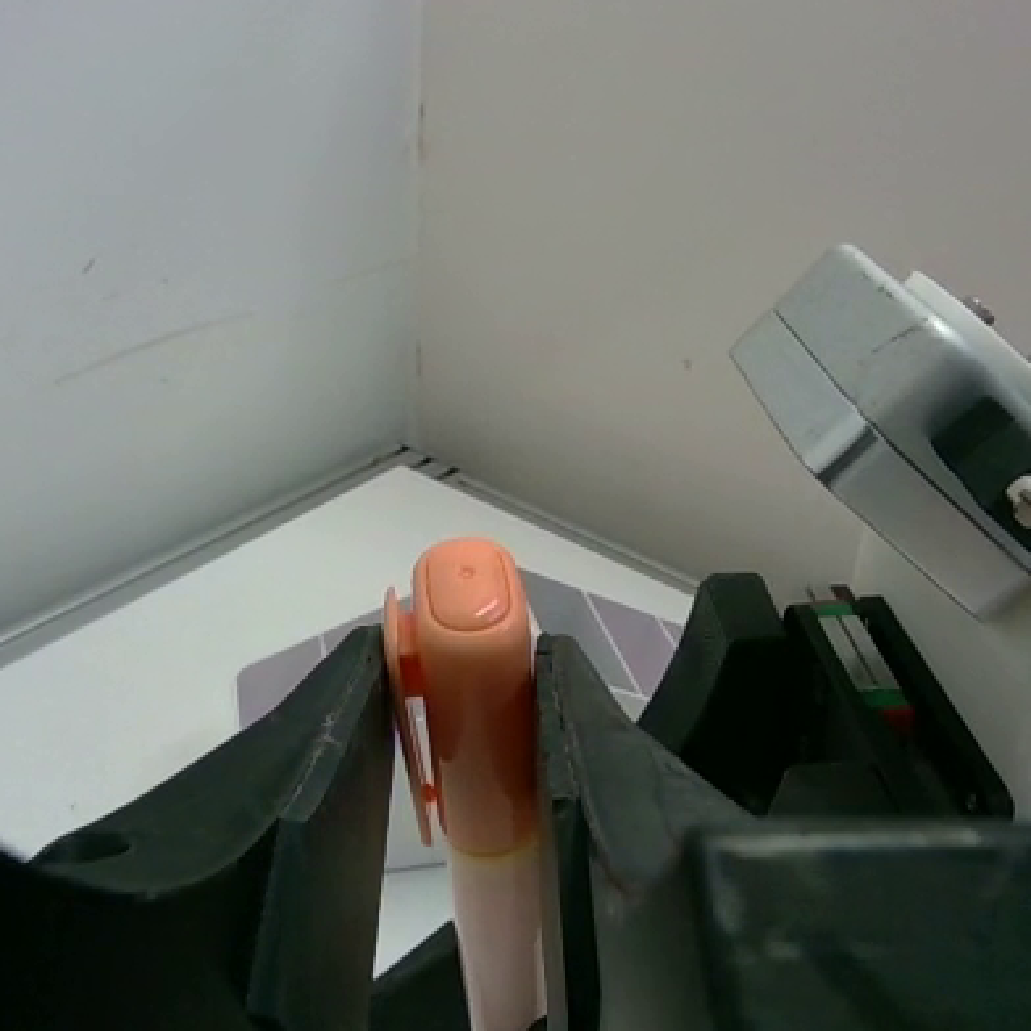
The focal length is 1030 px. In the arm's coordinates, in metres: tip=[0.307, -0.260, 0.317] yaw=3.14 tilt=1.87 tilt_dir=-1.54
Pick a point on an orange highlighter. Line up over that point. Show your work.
Orange highlighter: at (456, 650)
Going straight down, the gripper lands at: (425, 960)
Error right in the picture ≈ -0.001 m
Error up in the picture ≈ -0.021 m (as if seen from straight overhead; perspective puts the point's pixel above the landing spot)
Picture right, in the arm's axes = (cos(yaw), sin(yaw)) = (cos(3.14), sin(3.14)) = (-1.000, 0.002)
Picture up, in the arm's axes = (-sin(yaw), cos(yaw)) = (-0.002, -1.000)
Move = error right × picture right + error up × picture up = -0.001 × (-1.000, 0.002) + (-0.021) × (-0.002, -1.000) = (0.001, 0.021) m
Goal = tip + move = (0.307, -0.260) + (0.001, 0.021) = (0.308, -0.239) m
Distance to move = √(0.001² + 0.021²) = 0.021 m
Lined up already (within 0.02 m)? 0.021 ≥ 0.02, so no
